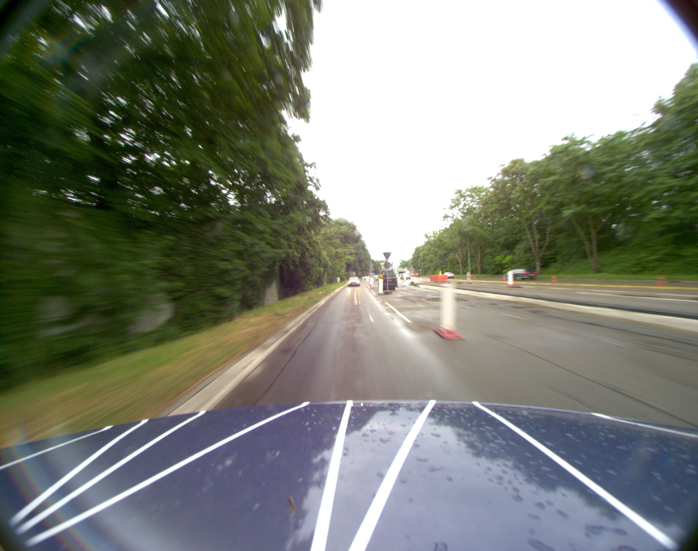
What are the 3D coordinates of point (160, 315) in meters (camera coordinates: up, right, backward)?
(-1.09, -5.47, -7.07)

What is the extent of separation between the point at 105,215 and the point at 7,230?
14.9ft

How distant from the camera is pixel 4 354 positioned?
4.80 metres

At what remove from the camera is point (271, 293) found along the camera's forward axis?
16493 mm

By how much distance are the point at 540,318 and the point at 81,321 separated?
46.6 ft

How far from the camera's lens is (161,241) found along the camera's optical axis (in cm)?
849

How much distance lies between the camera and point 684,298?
10736mm

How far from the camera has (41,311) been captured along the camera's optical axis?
5898 millimetres

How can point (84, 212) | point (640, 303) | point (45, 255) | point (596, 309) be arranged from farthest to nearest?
point (640, 303) → point (596, 309) → point (84, 212) → point (45, 255)

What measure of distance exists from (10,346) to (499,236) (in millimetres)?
50649

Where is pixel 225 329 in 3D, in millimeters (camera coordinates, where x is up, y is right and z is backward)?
(-1773, -4357, -8561)

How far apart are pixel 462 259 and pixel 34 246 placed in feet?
200

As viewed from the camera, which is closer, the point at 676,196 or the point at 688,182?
the point at 676,196

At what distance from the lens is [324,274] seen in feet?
118

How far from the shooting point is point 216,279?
8.99 meters

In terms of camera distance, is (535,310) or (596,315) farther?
(535,310)

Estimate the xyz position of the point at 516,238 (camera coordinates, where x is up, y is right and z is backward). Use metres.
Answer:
(6.59, 27.32, -40.39)

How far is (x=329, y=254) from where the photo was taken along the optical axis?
5177 centimetres

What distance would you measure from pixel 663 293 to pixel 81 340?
23.6m

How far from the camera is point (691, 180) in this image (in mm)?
20762

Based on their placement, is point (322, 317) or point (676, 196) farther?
point (676, 196)

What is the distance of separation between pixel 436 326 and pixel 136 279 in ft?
30.5

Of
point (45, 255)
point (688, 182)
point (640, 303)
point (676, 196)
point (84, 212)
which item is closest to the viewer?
point (45, 255)
